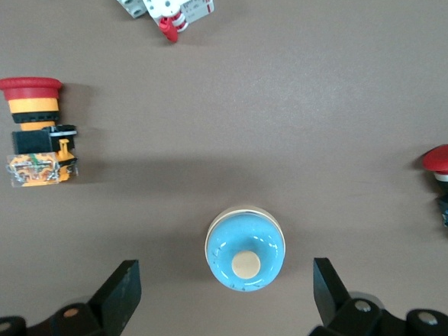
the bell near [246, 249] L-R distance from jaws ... Right 0.4 in
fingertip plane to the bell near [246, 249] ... 1.7 in
